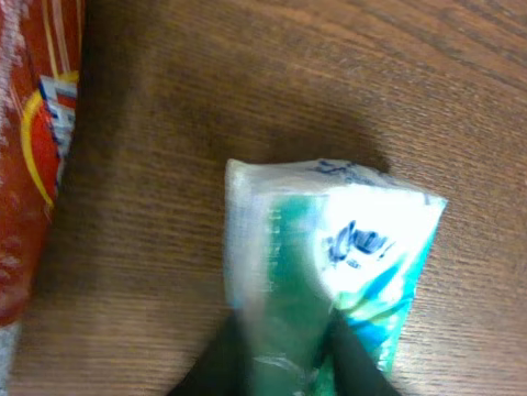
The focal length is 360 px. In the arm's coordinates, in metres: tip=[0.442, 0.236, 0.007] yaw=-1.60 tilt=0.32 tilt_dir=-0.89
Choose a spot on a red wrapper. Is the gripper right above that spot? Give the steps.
Red wrapper: at (7, 40)
Where the gripper would land: (282, 327)
Error right in the picture ≈ -0.051 m
Error up in the picture ≈ 0.069 m
Picture right, in the arm's axes = (cos(yaw), sin(yaw)) = (cos(-1.60), sin(-1.60)) = (-0.029, -1.000)
Picture up, in the arm's axes = (-sin(yaw), cos(yaw)) = (1.000, -0.029)
Move = error right × picture right + error up × picture up = -0.051 × (-0.029, -1.000) + 0.069 × (1.000, -0.029) = (0.070, 0.049) m
New position = tip + move = (0.442, 0.236) + (0.070, 0.049) = (0.512, 0.285) m
Length of the move = √(0.070² + 0.049²) = 0.085 m
Lined up (within 0.02 m)? 0.085 ≥ 0.02, so no
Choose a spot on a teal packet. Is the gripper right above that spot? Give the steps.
Teal packet: at (332, 224)
Where the gripper would land: (282, 327)
Error right in the picture ≈ 0.008 m
Error up in the picture ≈ 0.032 m
Picture right, in the arm's axes = (cos(yaw), sin(yaw)) = (cos(-1.60), sin(-1.60)) = (-0.029, -1.000)
Picture up, in the arm's axes = (-sin(yaw), cos(yaw)) = (1.000, -0.029)
Move = error right × picture right + error up × picture up = 0.008 × (-0.029, -1.000) + 0.032 × (1.000, -0.029) = (0.032, -0.009) m
New position = tip + move = (0.442, 0.236) + (0.032, -0.009) = (0.474, 0.227) m
Length of the move = √(0.032² + (-0.009)²) = 0.033 m
Lined up (within 0.02 m)? 0.033 ≥ 0.02, so no
